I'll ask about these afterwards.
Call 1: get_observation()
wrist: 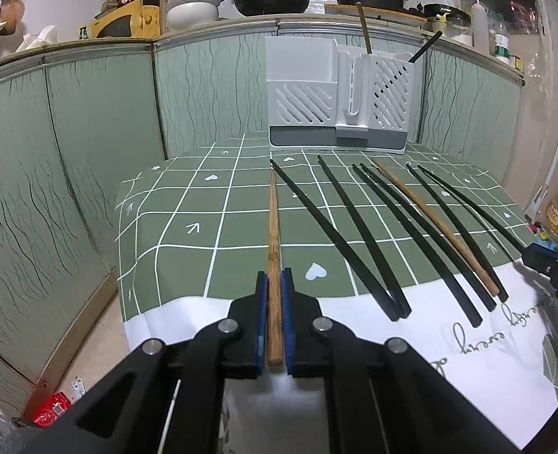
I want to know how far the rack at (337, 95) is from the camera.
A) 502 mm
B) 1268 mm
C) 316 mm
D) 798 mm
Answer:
C
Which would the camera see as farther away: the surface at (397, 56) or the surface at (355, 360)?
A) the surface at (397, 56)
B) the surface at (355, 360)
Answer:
A
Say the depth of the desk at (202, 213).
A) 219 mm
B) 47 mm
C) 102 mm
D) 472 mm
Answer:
A
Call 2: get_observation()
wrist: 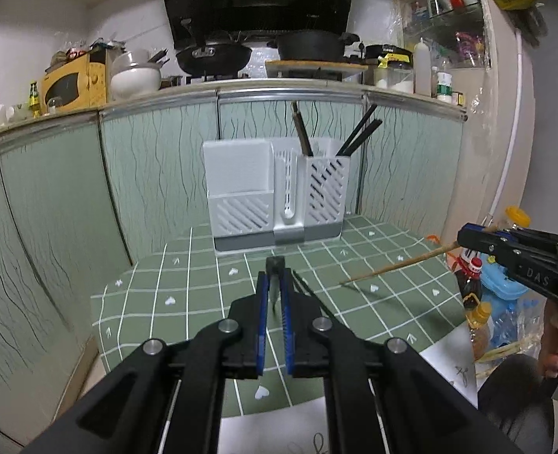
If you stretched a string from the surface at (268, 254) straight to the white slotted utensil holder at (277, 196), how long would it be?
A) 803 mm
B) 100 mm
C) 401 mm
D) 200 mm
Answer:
B
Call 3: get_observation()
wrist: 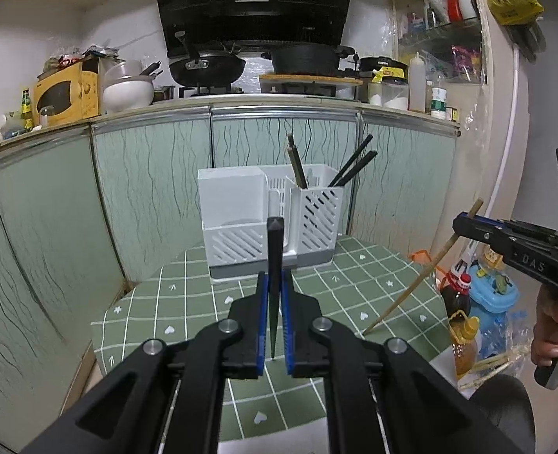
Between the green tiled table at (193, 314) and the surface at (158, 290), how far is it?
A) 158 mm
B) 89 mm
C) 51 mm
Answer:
B
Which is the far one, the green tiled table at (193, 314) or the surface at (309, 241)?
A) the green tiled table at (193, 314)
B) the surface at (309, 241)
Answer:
B
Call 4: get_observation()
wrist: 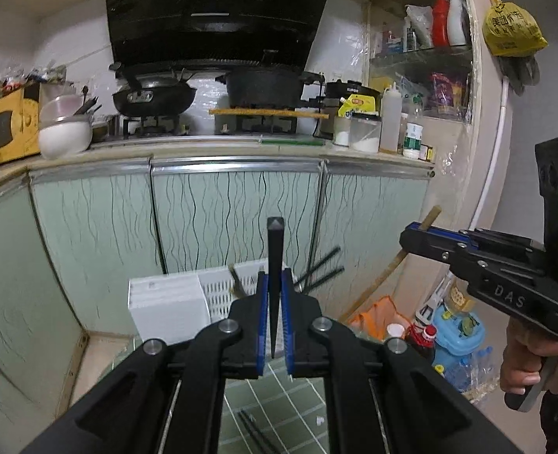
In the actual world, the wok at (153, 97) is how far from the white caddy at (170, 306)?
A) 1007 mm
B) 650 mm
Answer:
B
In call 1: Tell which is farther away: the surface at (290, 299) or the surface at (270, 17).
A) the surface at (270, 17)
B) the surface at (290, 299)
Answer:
A
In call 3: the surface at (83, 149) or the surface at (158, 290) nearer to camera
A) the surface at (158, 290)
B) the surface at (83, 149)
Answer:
A
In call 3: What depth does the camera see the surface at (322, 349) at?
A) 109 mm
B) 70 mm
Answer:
B
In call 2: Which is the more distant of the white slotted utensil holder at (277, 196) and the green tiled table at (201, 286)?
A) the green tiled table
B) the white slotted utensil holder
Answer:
B
